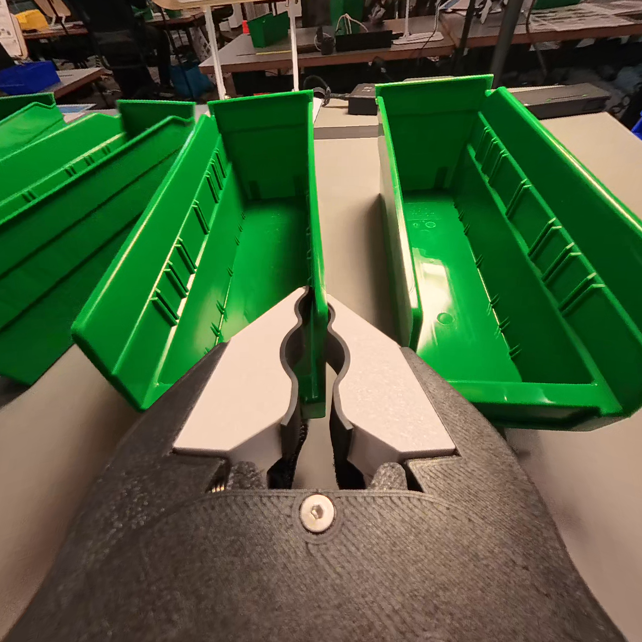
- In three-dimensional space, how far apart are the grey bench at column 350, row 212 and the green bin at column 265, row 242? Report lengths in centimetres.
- ~10.3 cm
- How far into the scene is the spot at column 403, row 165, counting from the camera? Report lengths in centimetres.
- ~31.2 cm
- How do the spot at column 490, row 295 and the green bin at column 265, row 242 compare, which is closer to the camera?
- the spot at column 490, row 295
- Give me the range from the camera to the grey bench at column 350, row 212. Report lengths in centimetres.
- ~32.2 cm
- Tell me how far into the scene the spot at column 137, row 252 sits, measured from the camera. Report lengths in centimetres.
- ~15.0 cm
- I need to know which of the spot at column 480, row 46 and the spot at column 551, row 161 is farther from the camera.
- the spot at column 480, row 46
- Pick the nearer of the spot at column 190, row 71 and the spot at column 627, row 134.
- the spot at column 627, row 134
